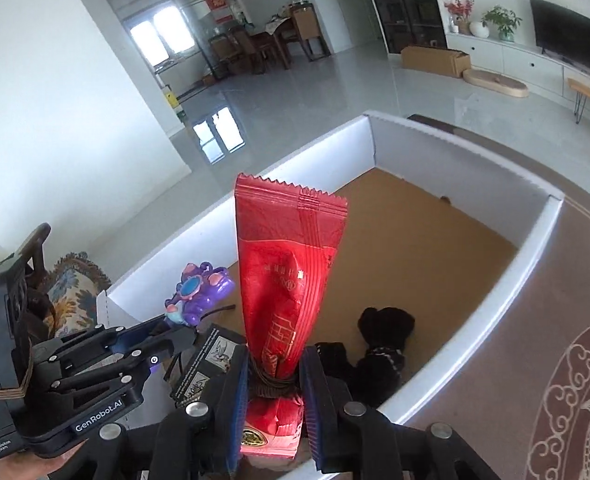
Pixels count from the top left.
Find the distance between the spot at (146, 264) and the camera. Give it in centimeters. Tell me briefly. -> The z-distance from the camera to the spot at (146, 264) is 30.6 centimeters.
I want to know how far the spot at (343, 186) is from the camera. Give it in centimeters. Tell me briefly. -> From where the picture was taken, the spot at (343, 186) is about 45.1 centimeters away.
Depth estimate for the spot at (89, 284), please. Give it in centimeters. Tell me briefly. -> Relative to the camera, the spot at (89, 284) sits at a depth of 78.0 centimeters.
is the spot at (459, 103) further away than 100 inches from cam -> Nope.
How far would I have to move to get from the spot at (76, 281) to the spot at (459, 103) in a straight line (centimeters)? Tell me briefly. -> The distance from the spot at (76, 281) to the spot at (459, 103) is 241.7 centimeters.
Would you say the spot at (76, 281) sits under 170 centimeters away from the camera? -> Yep.
